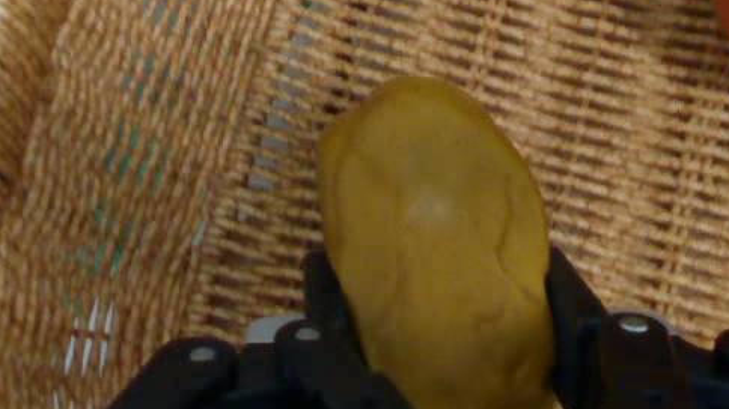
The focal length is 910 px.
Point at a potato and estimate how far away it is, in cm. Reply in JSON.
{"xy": [439, 250], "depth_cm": 16.8}
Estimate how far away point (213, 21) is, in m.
0.255
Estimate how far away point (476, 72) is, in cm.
25.1
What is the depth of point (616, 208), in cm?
23.7
